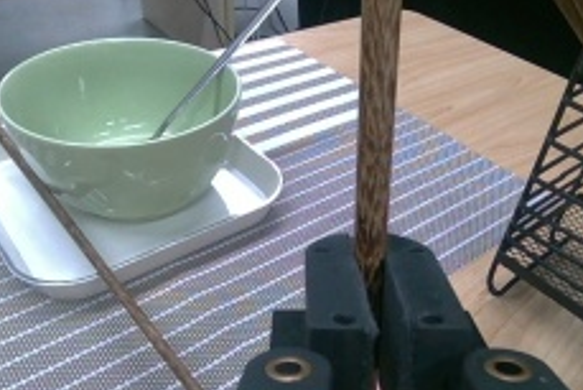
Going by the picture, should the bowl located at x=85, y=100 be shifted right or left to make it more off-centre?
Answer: left
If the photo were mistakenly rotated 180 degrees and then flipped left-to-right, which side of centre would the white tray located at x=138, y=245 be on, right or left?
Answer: left
